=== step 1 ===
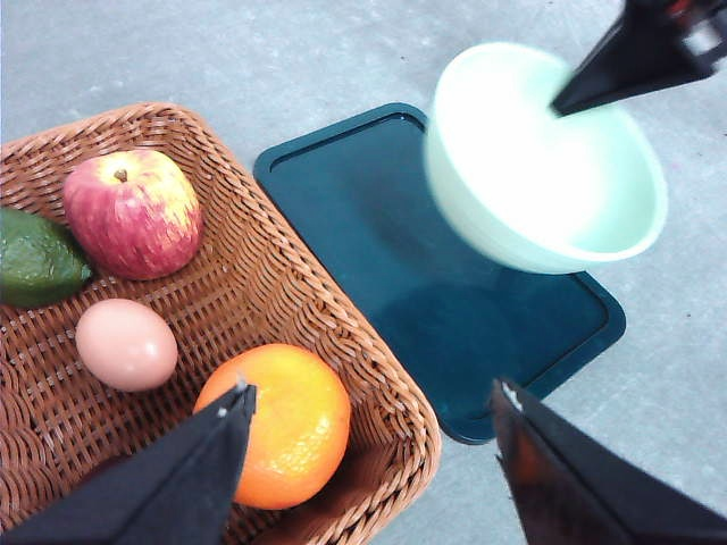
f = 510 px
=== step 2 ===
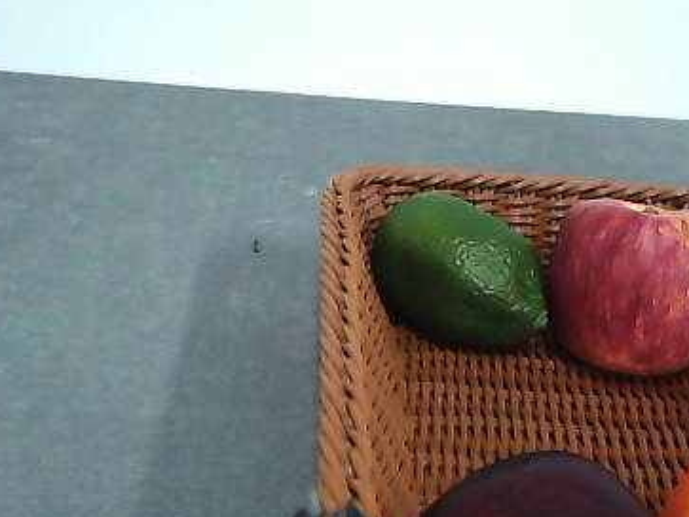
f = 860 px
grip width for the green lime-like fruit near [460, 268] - 5.8 cm
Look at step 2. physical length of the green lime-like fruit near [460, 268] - 8.3 cm
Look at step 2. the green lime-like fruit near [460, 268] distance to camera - 34.9 cm
